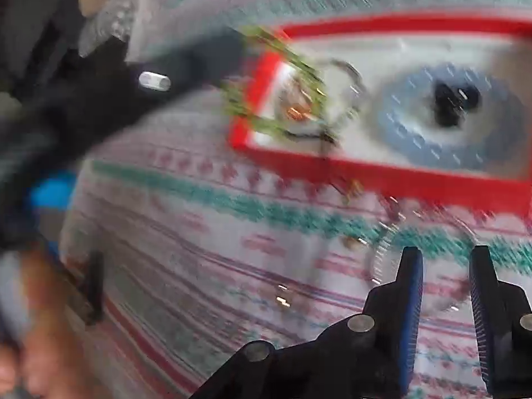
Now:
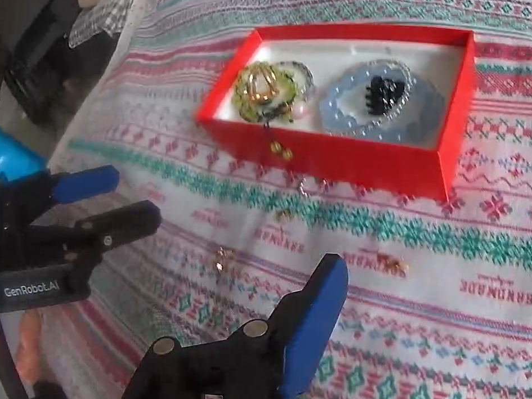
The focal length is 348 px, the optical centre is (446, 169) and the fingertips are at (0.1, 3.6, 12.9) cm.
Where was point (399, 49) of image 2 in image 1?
[460, 43]
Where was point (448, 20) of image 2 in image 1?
out of view
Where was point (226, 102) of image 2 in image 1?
[263, 118]
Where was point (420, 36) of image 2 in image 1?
[483, 26]
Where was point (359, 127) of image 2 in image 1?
[429, 147]
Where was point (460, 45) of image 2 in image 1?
out of view
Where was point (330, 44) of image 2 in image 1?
[373, 39]
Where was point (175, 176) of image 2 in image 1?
[216, 202]
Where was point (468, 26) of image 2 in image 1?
[530, 7]
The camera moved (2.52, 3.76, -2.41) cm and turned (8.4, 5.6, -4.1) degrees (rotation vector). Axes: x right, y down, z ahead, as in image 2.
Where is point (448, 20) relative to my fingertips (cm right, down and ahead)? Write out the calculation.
Match in image 1: out of view, so can't triangulate
Depth by eye ≈ 27.0 cm
Right of the camera ≈ 0.2 cm
Down from the camera ≈ -12.4 cm
From the fingertips = (right, down, depth) - fingertips = (0.2, -12.4, 27.0) - (0.1, 3.6, 12.9) = (0.1, -16.0, 14.1) cm
If I closed now, would that point be between the fingertips? no
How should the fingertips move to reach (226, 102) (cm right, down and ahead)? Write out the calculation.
Match in image 1: (263, 118)
Lens distortion: too large to triangulate
Depth by eye ≈ 21.8 cm
Right of the camera ≈ -16.4 cm
Down from the camera ≈ -5.0 cm
From the fingertips = (right, down, depth) - fingertips = (-16.4, -5.0, 21.8) - (0.1, 3.6, 12.9) = (-16.5, -8.6, 8.9) cm
If I closed now, would that point be between the fingertips? no
